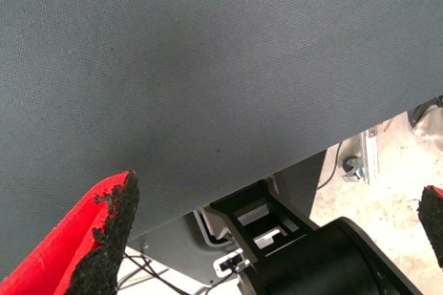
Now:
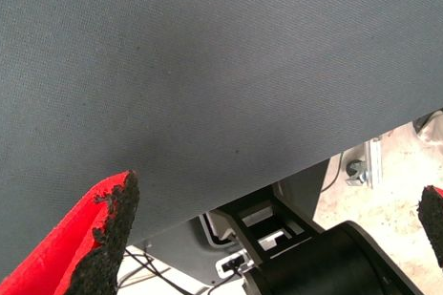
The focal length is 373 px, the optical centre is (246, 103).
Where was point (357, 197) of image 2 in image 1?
[354, 193]
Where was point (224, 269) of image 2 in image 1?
[222, 268]
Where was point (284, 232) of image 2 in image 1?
[280, 230]
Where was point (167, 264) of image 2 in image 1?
[165, 265]
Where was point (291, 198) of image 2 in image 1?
[287, 195]
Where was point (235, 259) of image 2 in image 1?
[233, 258]
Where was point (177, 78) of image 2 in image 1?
[153, 79]
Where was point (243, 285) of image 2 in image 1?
[238, 284]
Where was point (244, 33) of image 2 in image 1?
[221, 32]
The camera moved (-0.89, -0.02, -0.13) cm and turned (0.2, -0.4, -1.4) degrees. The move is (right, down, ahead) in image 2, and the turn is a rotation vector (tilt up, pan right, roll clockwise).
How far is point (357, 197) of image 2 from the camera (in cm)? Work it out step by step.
Match in image 1: (354, 193)
Lens distortion: small
Corrected for the turn = (354, 193) rotated by (-0.2, 0.4, 1.4) degrees = (355, 197)
Shift in x = 355 - 357 = -2 px, too small to triangulate
Depth: about 141.5 cm
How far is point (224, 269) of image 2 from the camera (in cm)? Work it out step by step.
Match in image 1: (222, 268)
Lens distortion: small
Corrected for the turn = (222, 268) rotated by (-0.2, 0.4, 1.4) degrees = (221, 269)
Shift in x = 221 - 224 = -3 px, too small to triangulate
Depth: about 92.3 cm
